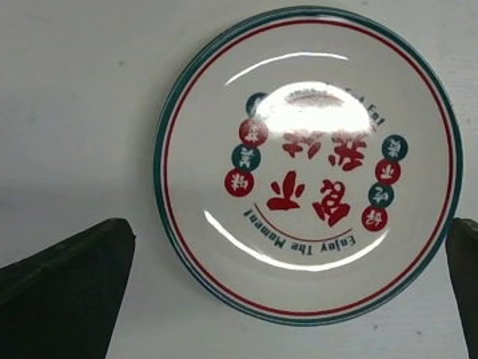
In reality, the white plate is 0.178m wide.
The estimated depth of the white plate from the camera is 0.309m.
